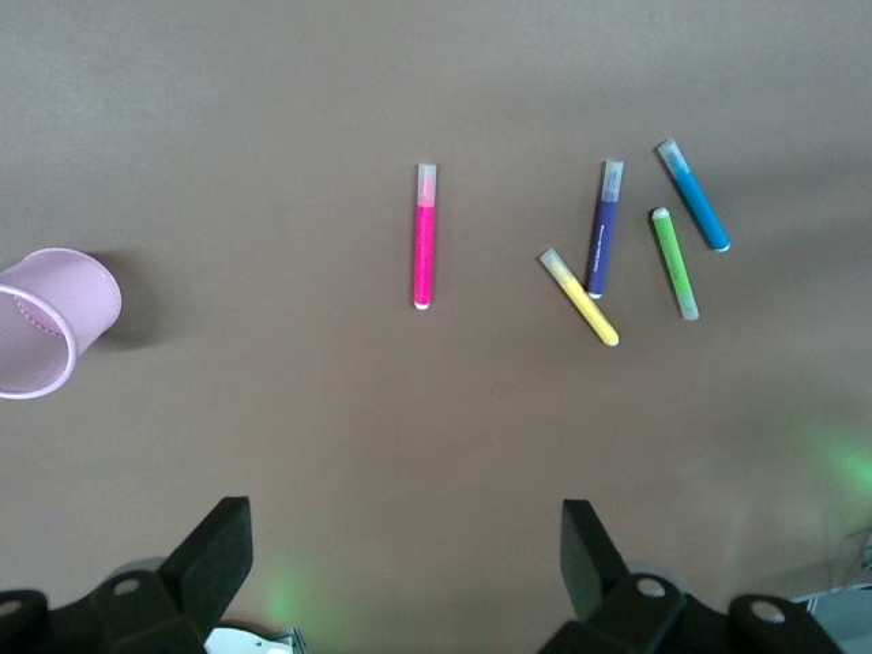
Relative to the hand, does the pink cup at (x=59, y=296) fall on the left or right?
left
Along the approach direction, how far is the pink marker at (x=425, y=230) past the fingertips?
0.320 m
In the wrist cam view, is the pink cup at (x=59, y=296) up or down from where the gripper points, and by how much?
0.070 m up
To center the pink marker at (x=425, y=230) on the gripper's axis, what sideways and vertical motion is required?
0.003 m left and 0.126 m up
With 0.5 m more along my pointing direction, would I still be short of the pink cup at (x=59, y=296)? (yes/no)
no
